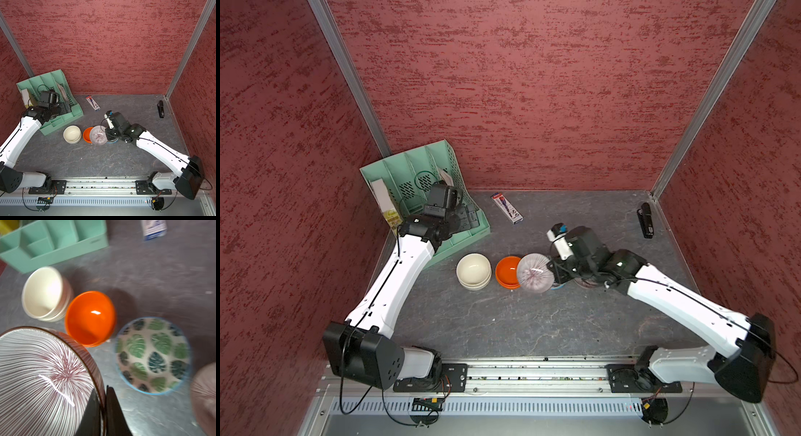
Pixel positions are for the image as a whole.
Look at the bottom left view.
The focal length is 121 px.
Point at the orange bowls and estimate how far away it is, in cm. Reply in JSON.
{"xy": [90, 317], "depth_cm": 29.6}
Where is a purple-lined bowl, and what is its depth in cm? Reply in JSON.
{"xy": [35, 380], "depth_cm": 13.3}
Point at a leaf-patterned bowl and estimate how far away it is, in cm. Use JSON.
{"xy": [153, 355], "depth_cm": 24.6}
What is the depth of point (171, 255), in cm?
30.2
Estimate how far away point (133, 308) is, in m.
0.301
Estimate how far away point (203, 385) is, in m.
0.230
